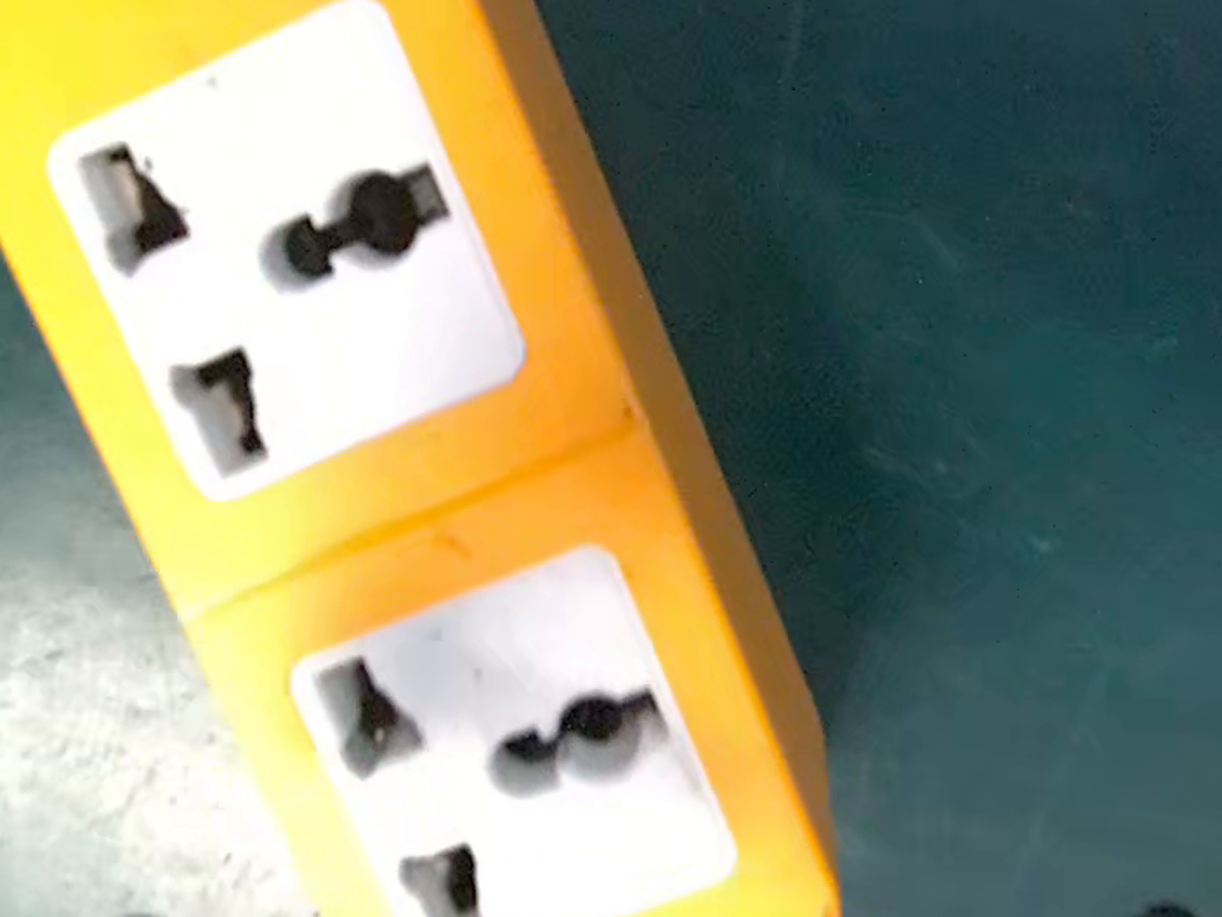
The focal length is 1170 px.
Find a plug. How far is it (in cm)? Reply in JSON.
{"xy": [268, 205], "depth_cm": 10.4}
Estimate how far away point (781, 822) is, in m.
0.112
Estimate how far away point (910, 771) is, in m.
0.142
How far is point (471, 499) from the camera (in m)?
0.109
